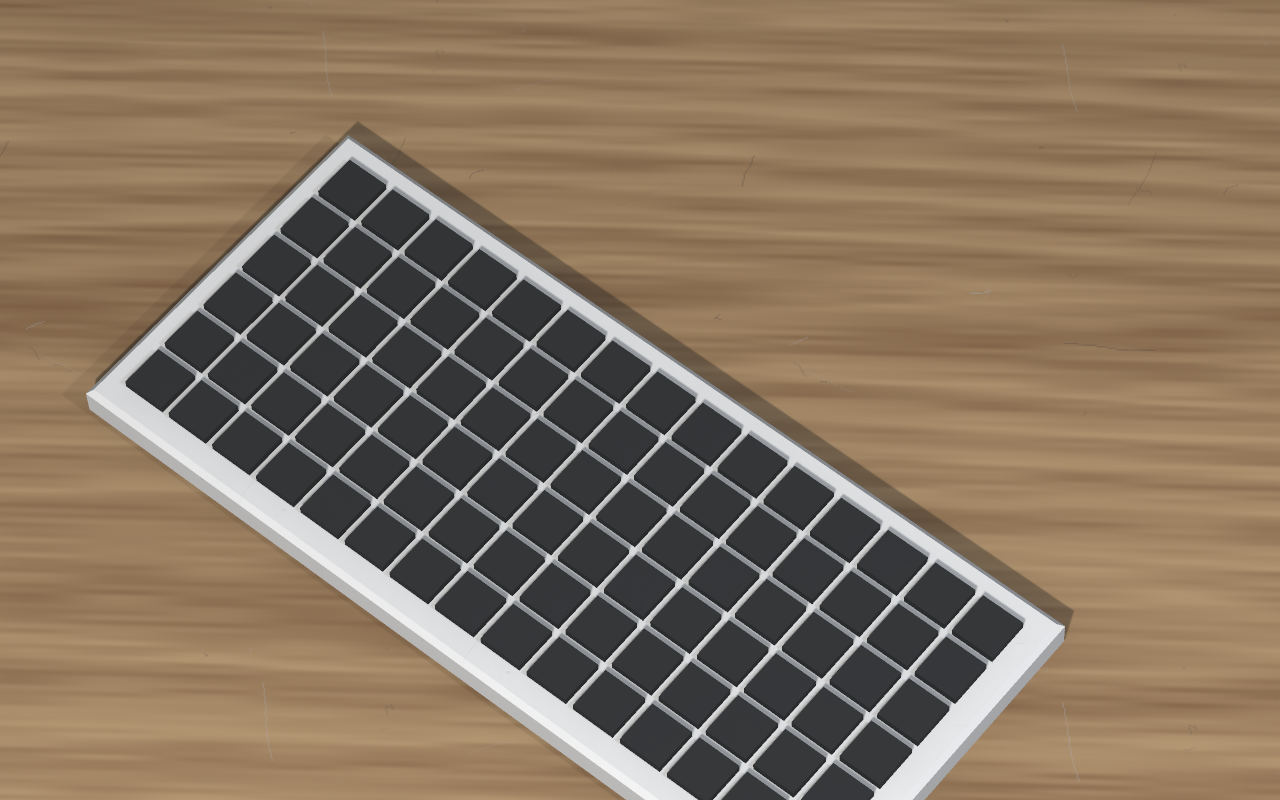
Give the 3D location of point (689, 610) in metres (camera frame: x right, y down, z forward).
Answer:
(0.016, 0.066, 1.595)

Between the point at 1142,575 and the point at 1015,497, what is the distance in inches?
1.94

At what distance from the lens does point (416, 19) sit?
1.738 metres

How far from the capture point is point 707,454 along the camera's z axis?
162.5cm

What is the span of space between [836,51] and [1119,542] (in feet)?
0.698

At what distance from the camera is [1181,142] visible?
1.703m

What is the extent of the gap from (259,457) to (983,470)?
0.768 feet

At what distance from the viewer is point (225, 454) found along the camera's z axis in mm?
1630

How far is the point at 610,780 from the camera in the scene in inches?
62.02

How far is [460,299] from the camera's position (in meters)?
1.661

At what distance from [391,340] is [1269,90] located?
1.026 ft

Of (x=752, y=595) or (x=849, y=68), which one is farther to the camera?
(x=849, y=68)

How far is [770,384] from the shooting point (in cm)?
165.8

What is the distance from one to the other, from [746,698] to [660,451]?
92mm

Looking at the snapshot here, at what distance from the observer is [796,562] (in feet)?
5.260

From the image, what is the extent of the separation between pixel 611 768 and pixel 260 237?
0.230 meters

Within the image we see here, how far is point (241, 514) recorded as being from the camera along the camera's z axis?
163.1cm

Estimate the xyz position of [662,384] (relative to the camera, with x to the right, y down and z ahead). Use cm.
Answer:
(0.7, -0.5, 163.9)

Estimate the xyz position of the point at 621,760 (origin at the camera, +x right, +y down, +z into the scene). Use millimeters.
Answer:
(-6, 112, 1572)
